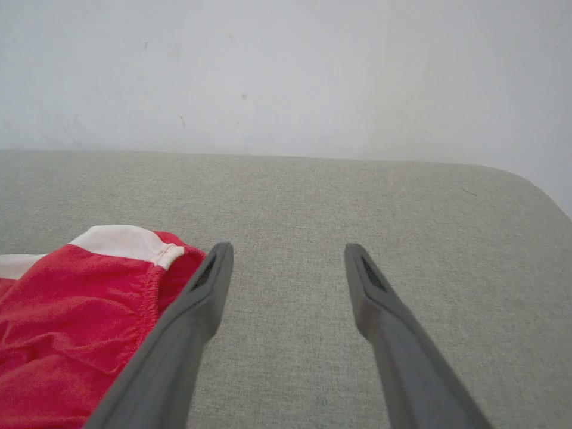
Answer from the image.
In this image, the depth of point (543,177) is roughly 522 millimetres.
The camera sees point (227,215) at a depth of 305 millimetres.
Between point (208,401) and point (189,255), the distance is 96 millimetres.
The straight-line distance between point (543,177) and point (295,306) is 573 millimetres.
